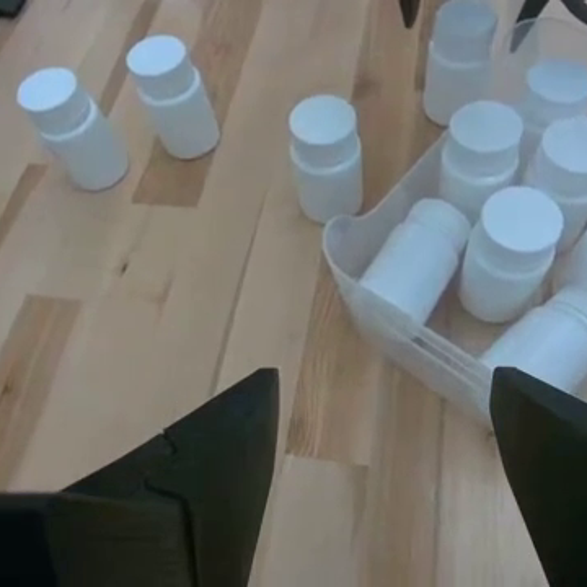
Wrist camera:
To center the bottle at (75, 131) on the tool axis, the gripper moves 0.17 m left and 0.04 m up.
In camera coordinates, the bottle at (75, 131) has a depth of 0.32 m.
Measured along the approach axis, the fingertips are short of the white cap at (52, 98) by 0.22 m.
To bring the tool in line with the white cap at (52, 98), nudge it left.
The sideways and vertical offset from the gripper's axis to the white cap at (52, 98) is 0.17 m left and 0.06 m up.
